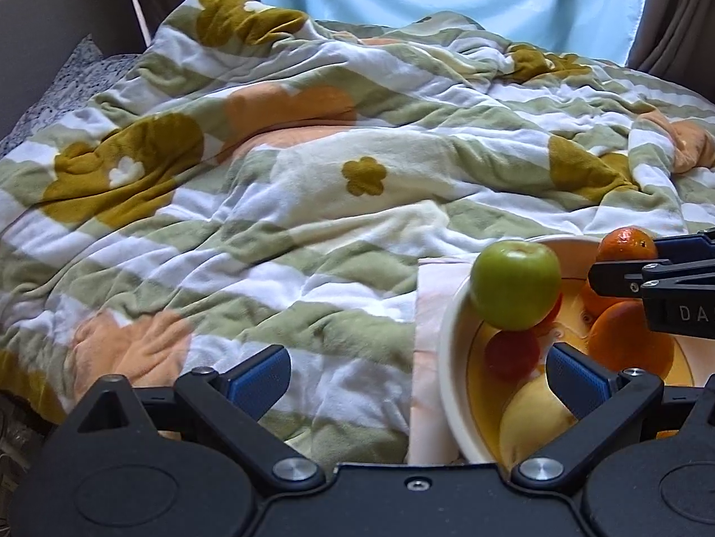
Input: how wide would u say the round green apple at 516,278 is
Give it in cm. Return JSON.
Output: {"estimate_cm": 4.7}
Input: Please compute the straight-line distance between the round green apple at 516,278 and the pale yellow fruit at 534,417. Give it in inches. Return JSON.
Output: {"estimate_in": 2.7}
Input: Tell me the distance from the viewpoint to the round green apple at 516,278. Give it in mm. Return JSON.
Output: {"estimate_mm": 200}
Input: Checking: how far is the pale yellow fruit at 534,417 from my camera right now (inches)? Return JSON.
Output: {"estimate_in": 6.5}
